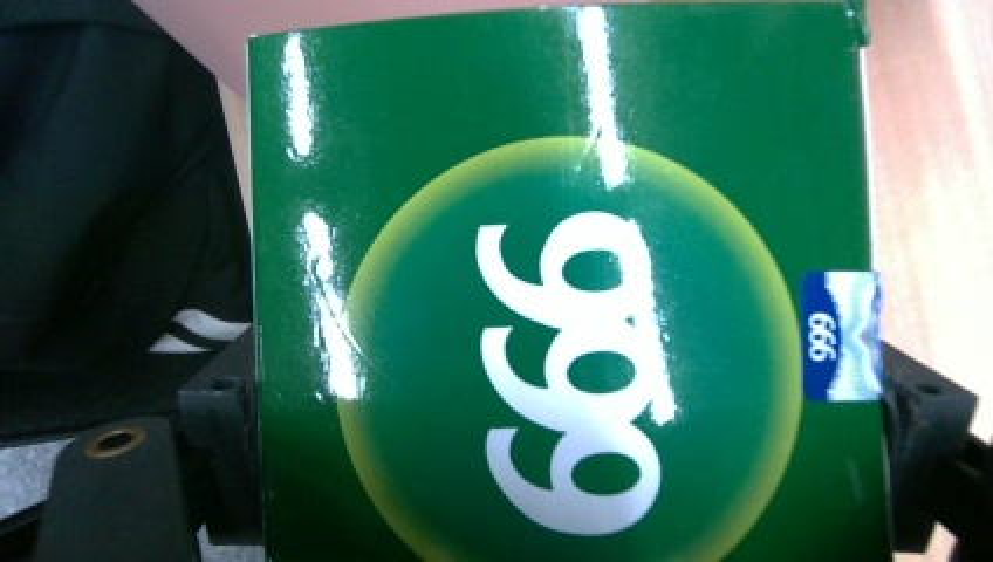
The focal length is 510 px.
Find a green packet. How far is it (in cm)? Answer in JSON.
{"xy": [567, 289], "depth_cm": 6.4}
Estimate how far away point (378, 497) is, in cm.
6.5
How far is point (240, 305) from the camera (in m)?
0.341
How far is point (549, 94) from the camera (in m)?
0.064
